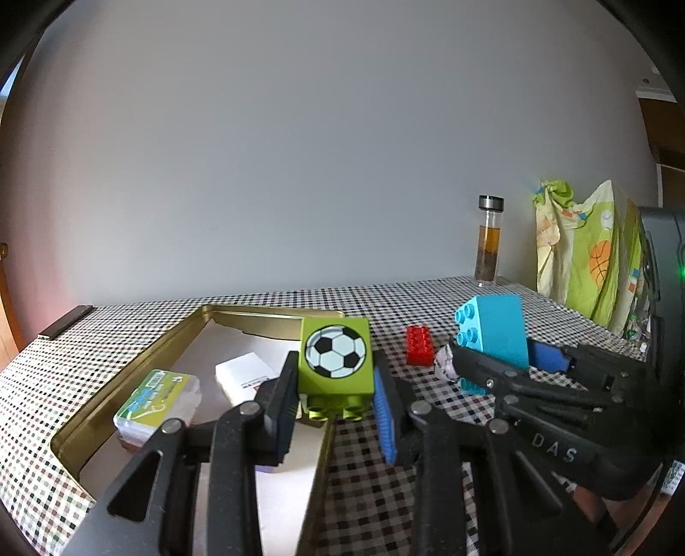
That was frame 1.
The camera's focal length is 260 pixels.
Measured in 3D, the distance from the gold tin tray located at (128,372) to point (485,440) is twenty-seven centimetres.
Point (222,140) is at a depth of forty-one centimetres.
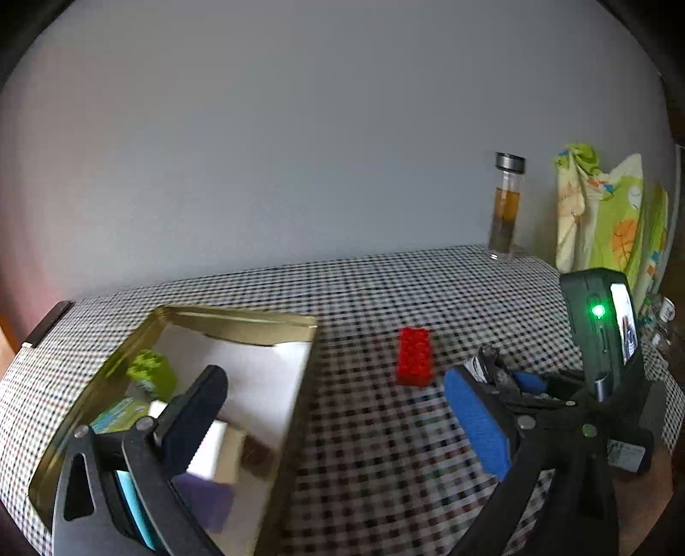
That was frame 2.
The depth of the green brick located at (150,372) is eighteen centimetres.
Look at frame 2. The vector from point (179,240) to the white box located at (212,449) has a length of thirty-nine centimetres.
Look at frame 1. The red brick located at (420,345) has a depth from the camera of thirty centimetres.
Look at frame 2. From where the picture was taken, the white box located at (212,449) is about twelve centimetres away.
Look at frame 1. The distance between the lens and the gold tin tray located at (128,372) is eighteen centimetres.
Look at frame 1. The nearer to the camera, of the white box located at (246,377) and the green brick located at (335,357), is the green brick.
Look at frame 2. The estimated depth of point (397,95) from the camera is thirty-four centimetres.
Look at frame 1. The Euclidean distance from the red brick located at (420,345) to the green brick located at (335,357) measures twenty-two centimetres.
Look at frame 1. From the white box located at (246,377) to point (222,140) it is forty-five centimetres.
